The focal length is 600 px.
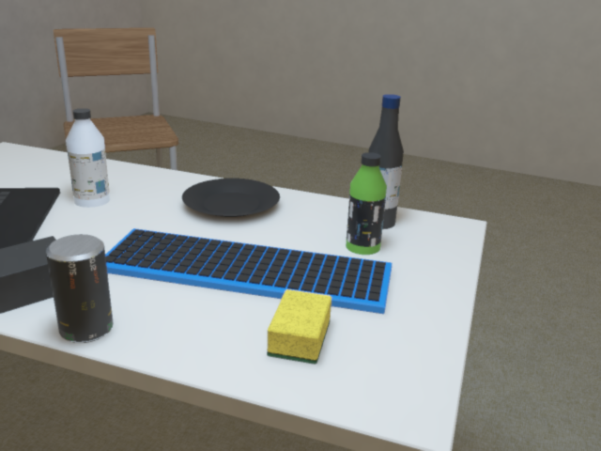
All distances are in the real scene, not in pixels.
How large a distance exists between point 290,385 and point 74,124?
2.136 ft

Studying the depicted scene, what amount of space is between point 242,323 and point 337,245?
10.69 inches

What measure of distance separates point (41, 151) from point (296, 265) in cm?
78.1

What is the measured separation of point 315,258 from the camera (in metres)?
0.935

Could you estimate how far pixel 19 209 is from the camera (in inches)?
41.91

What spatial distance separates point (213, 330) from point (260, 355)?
81 millimetres

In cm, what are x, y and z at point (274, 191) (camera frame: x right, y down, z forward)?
(-5.0, -6.6, 117.0)

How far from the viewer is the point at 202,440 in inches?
64.14

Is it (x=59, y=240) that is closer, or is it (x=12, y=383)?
(x=59, y=240)

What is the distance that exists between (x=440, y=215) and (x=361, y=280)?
33.0cm

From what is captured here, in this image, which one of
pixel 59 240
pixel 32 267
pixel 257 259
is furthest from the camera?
pixel 257 259

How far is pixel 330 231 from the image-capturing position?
1.059 m

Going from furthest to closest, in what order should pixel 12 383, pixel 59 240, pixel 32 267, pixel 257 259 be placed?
pixel 12 383
pixel 257 259
pixel 32 267
pixel 59 240

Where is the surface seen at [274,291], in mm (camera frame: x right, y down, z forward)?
(-36, 93, 851)

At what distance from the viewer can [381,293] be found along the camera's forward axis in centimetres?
85.3

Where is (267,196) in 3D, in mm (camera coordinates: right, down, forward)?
(-64, -55, 1161)

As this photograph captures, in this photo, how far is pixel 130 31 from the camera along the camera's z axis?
8.612 feet

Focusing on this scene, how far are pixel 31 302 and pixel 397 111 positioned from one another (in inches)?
24.81

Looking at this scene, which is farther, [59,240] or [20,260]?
[20,260]

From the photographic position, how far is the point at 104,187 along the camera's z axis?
111.8cm

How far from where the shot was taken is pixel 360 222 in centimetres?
96.2

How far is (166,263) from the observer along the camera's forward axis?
908mm

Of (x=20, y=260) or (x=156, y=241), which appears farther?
(x=156, y=241)
